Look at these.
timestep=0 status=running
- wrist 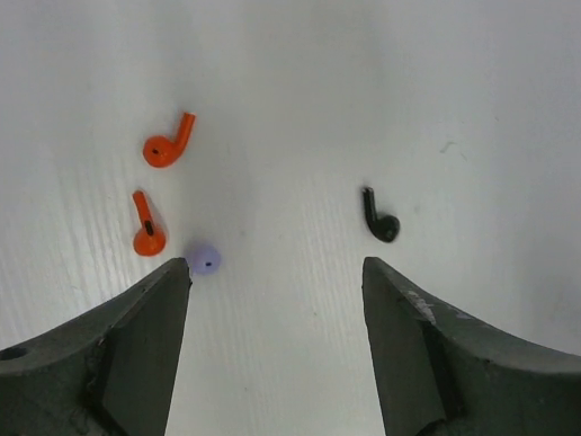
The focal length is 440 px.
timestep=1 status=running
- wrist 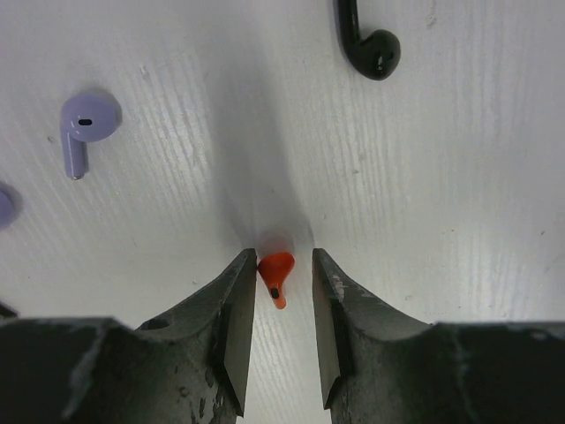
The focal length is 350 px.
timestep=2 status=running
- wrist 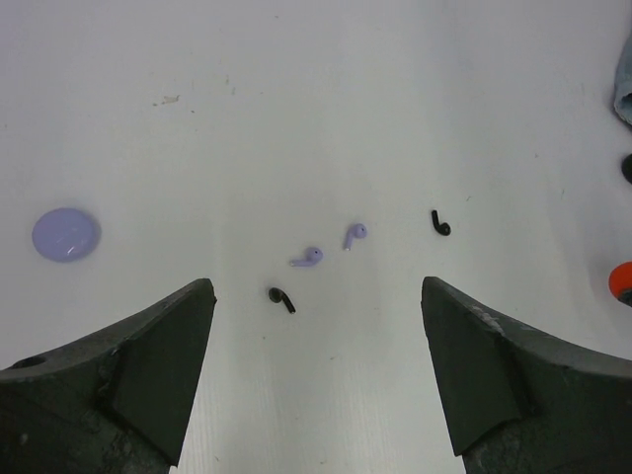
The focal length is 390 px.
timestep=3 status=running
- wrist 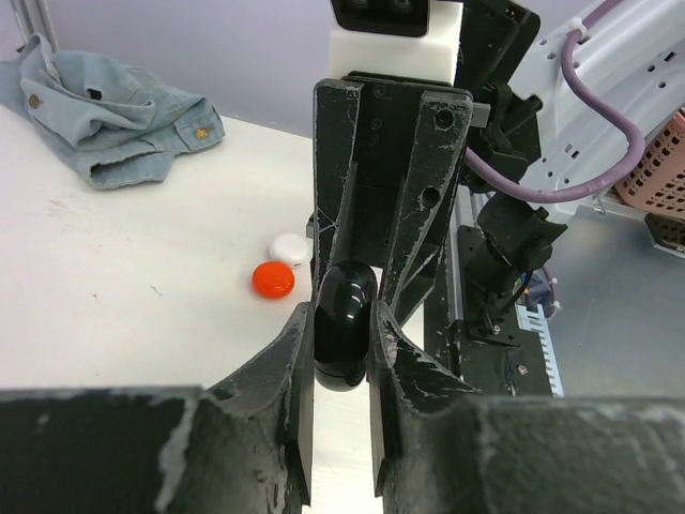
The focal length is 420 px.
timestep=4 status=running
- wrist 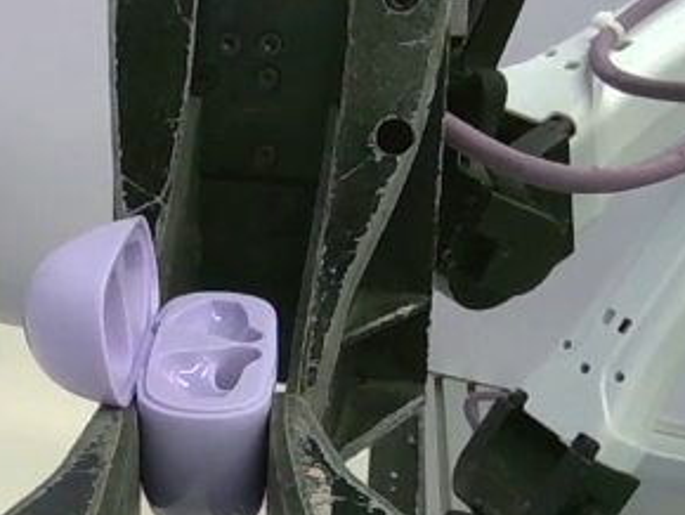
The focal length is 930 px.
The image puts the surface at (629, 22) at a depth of 16 inches.
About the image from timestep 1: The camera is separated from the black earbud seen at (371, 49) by 4 inches.
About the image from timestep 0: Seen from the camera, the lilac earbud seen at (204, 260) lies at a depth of 9 inches.
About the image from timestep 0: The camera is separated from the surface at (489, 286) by 11 inches.
